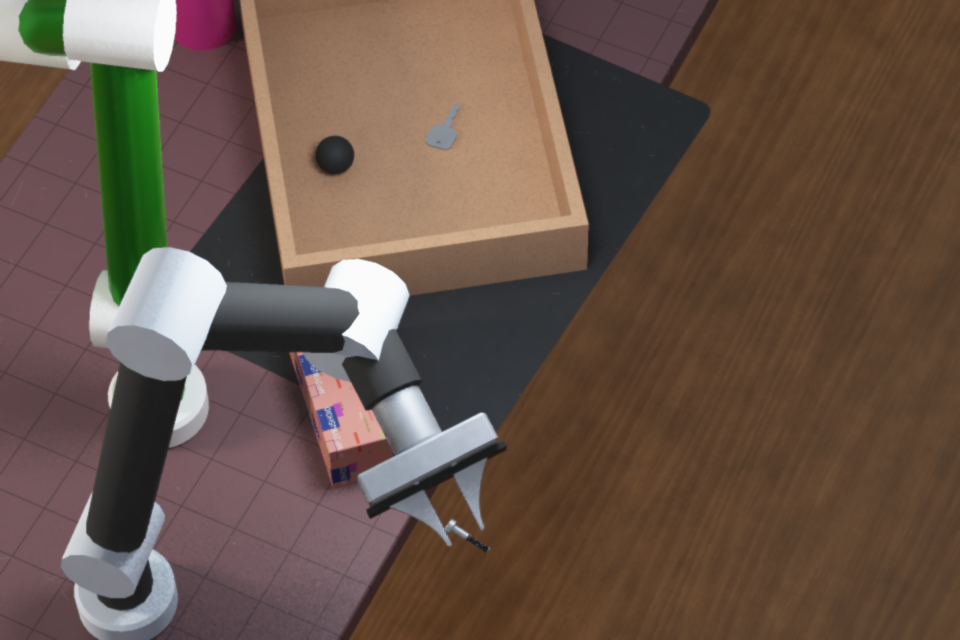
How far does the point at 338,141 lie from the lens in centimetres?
277.2

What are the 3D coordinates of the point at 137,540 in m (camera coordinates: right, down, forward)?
(-0.298, 0.192, 2.379)

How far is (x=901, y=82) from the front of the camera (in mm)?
3740

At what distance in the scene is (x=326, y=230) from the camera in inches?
108.50

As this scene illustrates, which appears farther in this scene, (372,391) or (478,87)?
(478,87)

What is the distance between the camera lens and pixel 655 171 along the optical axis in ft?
9.177

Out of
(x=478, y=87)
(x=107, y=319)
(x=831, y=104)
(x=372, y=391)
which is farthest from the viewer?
(x=831, y=104)

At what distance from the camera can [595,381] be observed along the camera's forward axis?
3.466m

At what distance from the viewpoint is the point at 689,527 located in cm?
334.1

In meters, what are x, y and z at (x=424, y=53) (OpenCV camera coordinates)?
(-0.059, -0.282, 2.888)

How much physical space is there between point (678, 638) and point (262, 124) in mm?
894

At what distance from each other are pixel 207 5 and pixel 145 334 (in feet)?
2.842

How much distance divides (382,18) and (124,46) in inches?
27.12

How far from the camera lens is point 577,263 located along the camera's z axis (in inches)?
106.94

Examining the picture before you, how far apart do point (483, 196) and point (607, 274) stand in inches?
31.60

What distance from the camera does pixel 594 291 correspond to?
11.634ft

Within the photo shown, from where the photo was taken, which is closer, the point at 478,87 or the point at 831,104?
the point at 478,87
